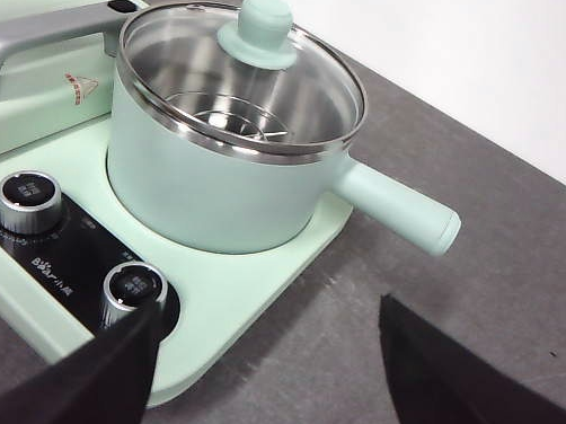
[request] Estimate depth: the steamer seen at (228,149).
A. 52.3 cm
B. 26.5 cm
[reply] B.
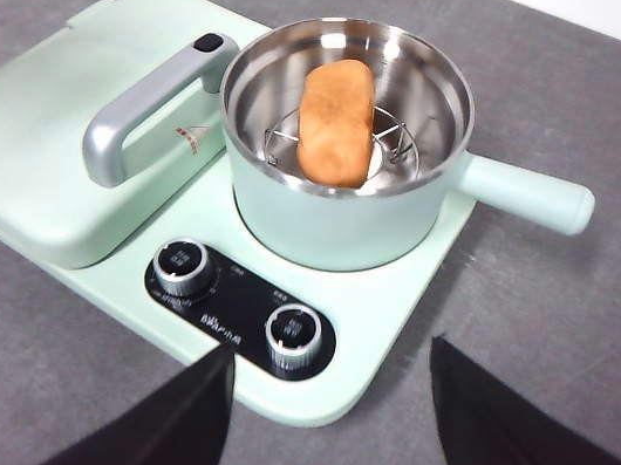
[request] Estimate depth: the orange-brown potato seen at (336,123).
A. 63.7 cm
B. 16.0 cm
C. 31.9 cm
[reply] C.
